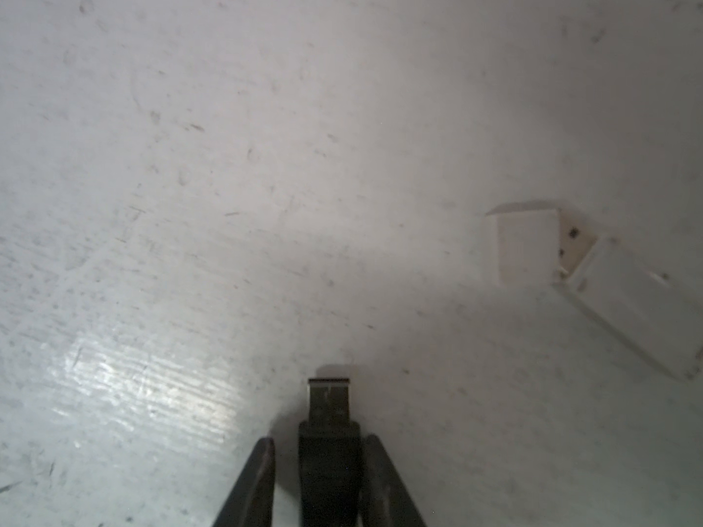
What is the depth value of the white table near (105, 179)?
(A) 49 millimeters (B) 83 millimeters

(B)

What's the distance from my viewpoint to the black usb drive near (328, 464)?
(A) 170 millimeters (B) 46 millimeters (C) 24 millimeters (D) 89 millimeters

(D)

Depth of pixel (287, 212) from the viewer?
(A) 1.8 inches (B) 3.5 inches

(B)

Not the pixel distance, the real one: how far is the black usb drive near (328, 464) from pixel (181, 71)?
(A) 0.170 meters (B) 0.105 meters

(B)

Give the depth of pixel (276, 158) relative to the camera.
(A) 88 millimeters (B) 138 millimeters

(A)

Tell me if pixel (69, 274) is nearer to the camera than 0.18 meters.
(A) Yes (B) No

(A)

